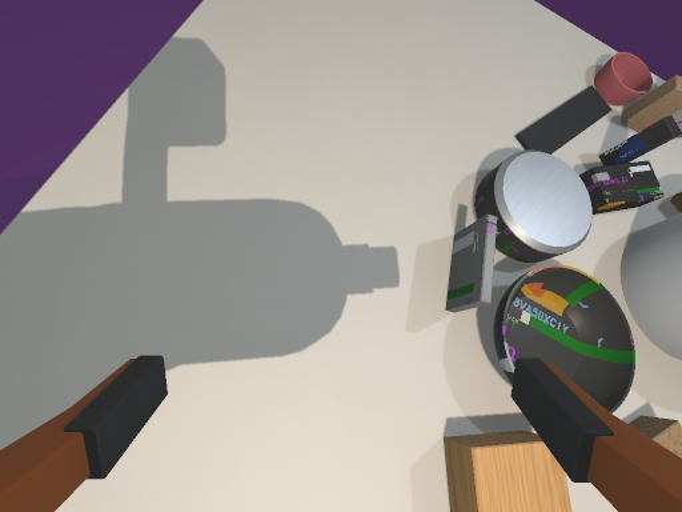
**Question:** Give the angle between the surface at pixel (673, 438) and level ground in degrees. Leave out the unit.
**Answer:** 0

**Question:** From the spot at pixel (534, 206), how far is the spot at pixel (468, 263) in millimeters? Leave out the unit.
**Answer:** 70

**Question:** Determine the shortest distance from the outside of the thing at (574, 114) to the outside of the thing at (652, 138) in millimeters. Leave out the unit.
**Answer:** 27

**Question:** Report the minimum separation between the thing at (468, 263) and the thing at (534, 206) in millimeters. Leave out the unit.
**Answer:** 16

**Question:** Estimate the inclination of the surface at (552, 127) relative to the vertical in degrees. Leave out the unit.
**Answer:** 90

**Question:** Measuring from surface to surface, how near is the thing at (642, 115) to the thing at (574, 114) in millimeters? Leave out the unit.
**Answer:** 14

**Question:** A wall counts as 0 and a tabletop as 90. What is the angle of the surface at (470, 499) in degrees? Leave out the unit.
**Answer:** 1

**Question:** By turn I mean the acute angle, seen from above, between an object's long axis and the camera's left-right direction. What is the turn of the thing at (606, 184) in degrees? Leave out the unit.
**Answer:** 13

